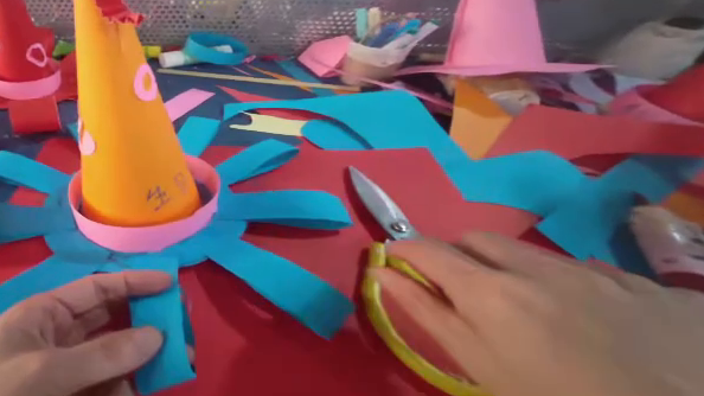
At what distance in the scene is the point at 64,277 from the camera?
0.664ft

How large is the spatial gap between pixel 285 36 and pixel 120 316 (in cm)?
59.9

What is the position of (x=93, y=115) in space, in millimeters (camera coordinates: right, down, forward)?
(-125, -54, 167)

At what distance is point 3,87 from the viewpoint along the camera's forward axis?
1.035 feet

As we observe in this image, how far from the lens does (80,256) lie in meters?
0.221

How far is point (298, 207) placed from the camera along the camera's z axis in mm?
323

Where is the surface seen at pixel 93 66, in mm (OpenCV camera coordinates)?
(-112, -81, 145)

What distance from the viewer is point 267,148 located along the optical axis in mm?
358

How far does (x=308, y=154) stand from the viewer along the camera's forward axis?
40.1 centimetres

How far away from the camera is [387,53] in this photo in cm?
50.4

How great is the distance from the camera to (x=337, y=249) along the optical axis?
1.075 ft

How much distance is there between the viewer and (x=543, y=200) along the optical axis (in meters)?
0.424

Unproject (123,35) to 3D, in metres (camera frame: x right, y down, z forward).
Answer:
(-0.092, -0.098, 0.141)

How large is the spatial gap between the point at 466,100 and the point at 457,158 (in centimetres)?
11.1
